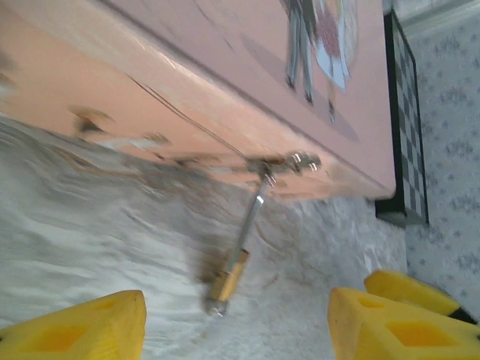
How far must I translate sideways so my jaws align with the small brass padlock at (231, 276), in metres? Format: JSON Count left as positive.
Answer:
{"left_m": 0.002}
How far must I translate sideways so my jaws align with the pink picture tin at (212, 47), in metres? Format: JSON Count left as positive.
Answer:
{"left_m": 0.007}
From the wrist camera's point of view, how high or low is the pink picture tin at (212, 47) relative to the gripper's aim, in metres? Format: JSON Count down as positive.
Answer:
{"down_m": -0.070}
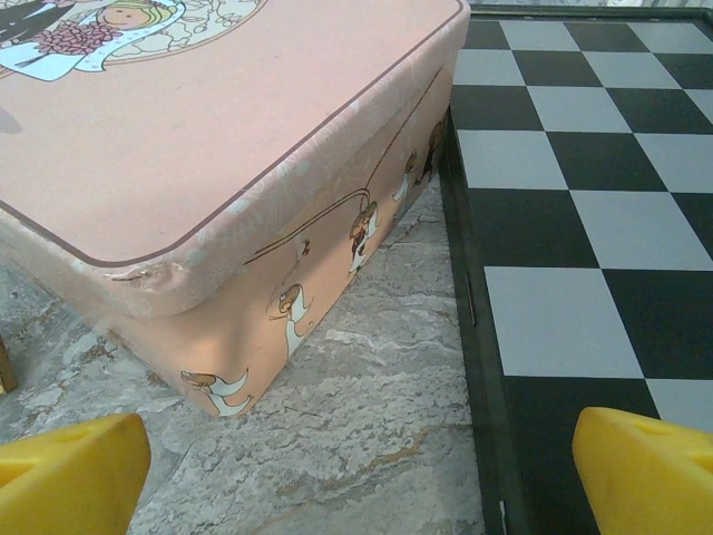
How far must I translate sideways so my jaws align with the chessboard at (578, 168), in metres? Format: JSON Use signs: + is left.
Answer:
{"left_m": -0.091}
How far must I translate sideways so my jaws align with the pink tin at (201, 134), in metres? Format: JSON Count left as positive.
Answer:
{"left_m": 0.044}
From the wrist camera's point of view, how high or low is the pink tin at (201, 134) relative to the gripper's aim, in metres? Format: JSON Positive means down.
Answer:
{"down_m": -0.054}
